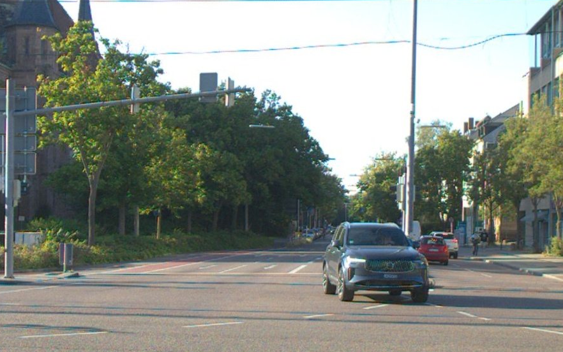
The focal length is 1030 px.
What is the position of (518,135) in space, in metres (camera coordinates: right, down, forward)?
(17.58, -2.83, 78.09)

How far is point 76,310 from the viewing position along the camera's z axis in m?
19.2

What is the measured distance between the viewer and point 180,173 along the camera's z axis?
74.8 m

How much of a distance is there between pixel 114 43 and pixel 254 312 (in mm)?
38962

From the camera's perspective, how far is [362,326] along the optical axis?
16675mm

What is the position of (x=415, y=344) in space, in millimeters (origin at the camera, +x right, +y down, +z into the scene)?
(1787, 2155, 13863)

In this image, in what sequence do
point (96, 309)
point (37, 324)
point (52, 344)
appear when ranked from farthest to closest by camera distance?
point (96, 309), point (37, 324), point (52, 344)

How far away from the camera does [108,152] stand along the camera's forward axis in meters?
57.3

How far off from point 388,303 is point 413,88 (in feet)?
36.6

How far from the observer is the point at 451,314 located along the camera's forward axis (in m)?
19.9

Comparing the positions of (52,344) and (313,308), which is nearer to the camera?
(52,344)

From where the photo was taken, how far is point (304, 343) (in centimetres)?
1358

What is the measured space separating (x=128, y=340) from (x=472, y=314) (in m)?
8.59

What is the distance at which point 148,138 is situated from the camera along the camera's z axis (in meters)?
63.1

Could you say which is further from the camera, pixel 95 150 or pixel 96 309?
pixel 95 150

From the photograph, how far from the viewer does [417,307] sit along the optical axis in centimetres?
2124

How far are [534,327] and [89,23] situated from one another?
43.2m

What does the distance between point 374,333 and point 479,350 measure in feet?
8.36

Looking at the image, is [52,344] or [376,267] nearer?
[52,344]

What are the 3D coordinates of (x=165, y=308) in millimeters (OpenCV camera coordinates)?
(-2253, 2453, 19741)

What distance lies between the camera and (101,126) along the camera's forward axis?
56.3 meters

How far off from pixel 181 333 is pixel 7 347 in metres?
2.95

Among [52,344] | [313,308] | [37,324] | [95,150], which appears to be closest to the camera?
[52,344]
